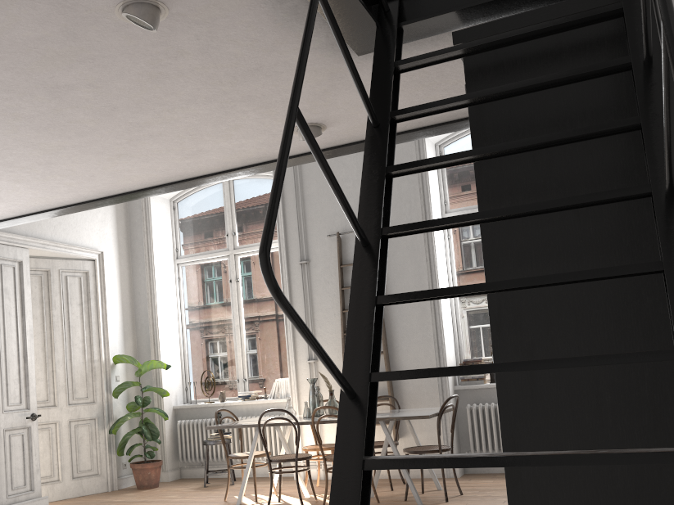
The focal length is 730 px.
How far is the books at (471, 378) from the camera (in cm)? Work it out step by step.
Opposite edges: (460, 379), (486, 377)
Physical span ≈ 28.9 cm
Span in pixels = √((486 − 460)² + (379 − 377)²) = 26 px
Depth = focal length × physical span / span in pixels = 730 × 28.9 / 26 = 811.4 cm
